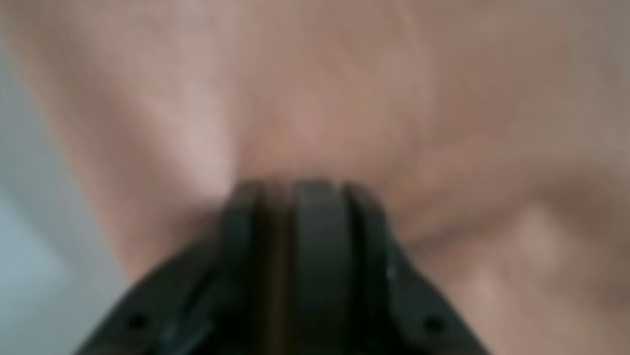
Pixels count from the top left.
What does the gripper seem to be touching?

Creased pinkish-brown material

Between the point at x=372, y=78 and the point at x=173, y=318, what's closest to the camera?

the point at x=173, y=318

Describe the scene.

A blurry close-up shows a creased, pinkish-brown surface that looks like cloth filling most of the view. Dark gripper parts reach in from the bottom, and a pale grey-blue area shows along the left edge.

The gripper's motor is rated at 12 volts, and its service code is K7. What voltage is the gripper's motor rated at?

The gripper's motor is rated at 12 volts.

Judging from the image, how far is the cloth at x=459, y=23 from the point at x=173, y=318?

about 4.0 inches

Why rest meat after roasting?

Resting helps the meat keep more of its juices when it is cut.

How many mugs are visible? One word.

Zero

